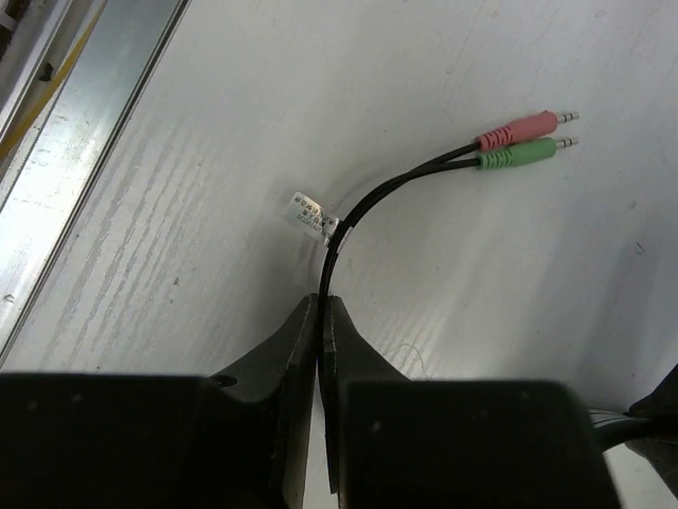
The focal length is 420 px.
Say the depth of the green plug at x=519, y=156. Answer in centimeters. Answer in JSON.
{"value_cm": 15.9}
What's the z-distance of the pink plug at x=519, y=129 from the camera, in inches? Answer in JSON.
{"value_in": 6.2}
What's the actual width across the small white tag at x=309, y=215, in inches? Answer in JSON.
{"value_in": 0.4}
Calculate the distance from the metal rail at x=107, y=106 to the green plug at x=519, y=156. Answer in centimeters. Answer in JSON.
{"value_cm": 14.6}
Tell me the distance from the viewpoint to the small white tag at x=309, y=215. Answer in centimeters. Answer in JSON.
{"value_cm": 14.8}
